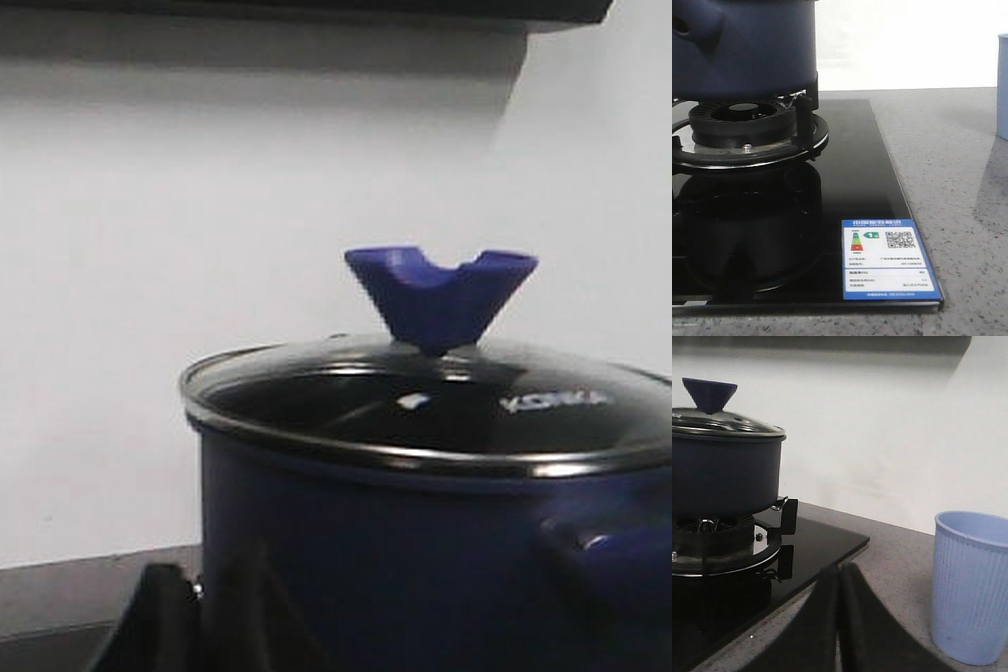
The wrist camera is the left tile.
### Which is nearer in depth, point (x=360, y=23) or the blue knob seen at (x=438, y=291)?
blue knob seen at (x=438, y=291)

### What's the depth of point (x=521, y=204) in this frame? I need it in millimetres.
667

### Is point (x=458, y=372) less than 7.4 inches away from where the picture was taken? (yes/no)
No

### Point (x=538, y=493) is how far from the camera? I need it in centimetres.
26.8

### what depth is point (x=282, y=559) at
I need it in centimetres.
29.3

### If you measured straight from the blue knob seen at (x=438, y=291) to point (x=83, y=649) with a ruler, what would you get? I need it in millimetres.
258

